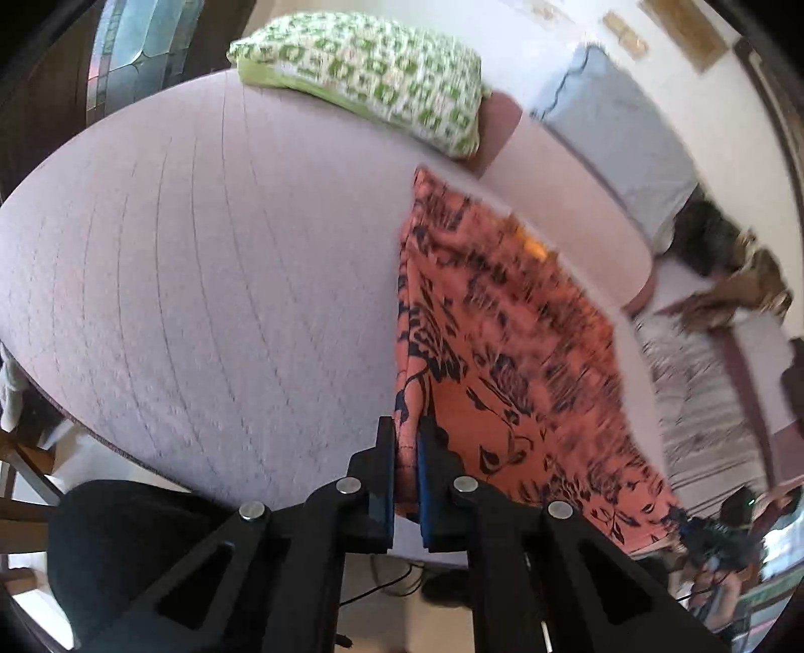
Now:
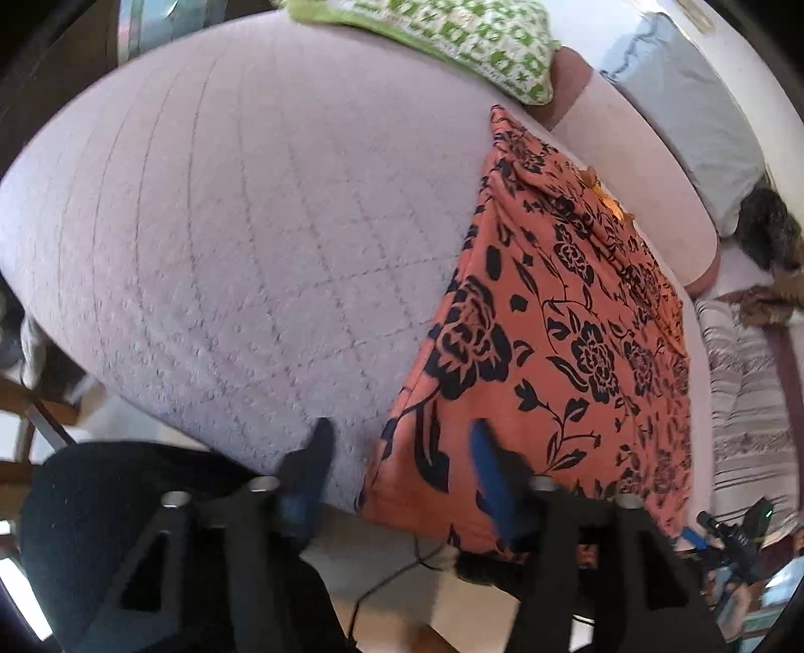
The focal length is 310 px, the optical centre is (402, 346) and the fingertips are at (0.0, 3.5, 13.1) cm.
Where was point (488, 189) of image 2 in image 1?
[407, 254]
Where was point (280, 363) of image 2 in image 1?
[237, 416]
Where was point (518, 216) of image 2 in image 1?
[434, 276]
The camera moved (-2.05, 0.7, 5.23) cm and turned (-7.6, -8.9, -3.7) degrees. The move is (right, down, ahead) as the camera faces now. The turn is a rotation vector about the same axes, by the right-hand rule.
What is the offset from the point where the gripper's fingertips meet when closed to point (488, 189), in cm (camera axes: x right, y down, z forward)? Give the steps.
Match in image 1: (407, 254)
Lens distortion: too large to triangulate
Estimated depth ≈ 23.1 cm
Right of the camera ≈ 7.2 cm
Down from the camera ≈ -13.3 cm
Offset = (right, down, depth) - fingertips = (7.2, -13.3, 23.1) - (0.0, 3.5, 13.1) = (7.2, -16.8, 10.0) cm
Is that point where the fingertips would close? no
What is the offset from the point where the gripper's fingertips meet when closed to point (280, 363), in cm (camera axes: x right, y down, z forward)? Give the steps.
Match in image 1: (237, 416)
Lens distortion: too large to triangulate
Estimated depth ≈ 13.9 cm
Right of the camera ≈ -5.8 cm
Down from the camera ≈ 0.8 cm
Offset = (right, down, depth) - fingertips = (-5.8, 0.8, 13.9) - (0.0, 3.5, 13.1) = (-5.8, -2.7, 0.8) cm
Is that point where the fingertips would close? no
